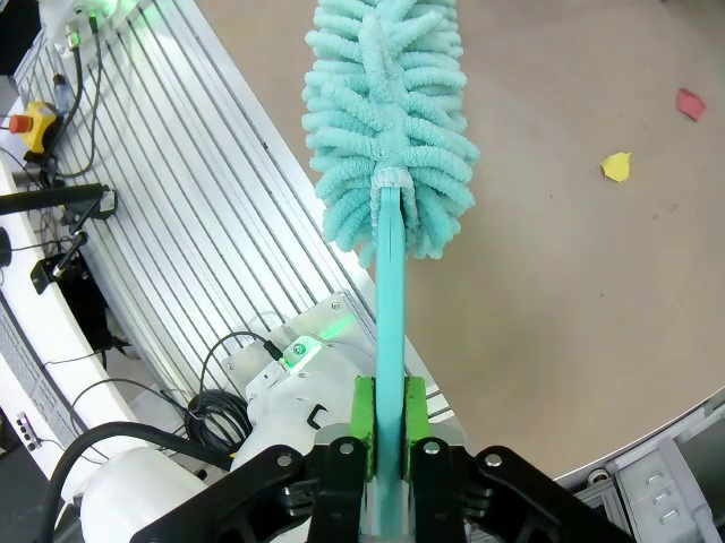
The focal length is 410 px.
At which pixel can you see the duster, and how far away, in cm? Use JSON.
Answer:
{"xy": [385, 126], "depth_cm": 12.6}

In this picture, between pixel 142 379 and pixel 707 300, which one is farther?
pixel 142 379

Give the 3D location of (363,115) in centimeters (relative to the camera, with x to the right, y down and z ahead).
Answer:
(0.1, -5.4, 12.7)

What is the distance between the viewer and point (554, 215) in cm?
32.7

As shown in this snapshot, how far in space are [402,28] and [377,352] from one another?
11.1cm

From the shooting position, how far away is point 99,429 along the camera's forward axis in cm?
35.8

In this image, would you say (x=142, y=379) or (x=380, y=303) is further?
(x=142, y=379)

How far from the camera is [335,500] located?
0.271ft

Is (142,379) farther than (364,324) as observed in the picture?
Yes

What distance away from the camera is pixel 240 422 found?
62.4 centimetres

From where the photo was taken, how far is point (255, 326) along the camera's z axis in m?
0.589

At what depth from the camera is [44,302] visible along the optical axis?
0.574 meters

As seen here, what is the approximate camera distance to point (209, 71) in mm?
511

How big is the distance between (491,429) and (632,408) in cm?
15.9

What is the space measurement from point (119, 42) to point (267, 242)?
0.453 meters

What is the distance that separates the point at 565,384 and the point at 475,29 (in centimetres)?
34.4

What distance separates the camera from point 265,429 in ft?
1.300

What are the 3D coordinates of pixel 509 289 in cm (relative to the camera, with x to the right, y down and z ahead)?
(13.5, 0.8, 35.4)
